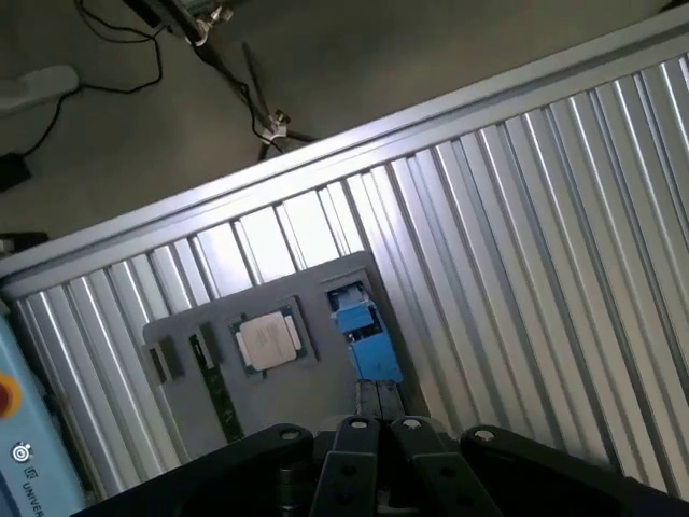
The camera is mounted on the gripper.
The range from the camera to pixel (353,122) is 116.5 centimetres.
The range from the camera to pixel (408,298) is 36.3 centimetres.
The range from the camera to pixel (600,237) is 35.6 centimetres.
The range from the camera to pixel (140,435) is 37.1 centimetres.
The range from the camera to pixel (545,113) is 35.6 centimetres.
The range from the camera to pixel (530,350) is 36.2 centimetres.
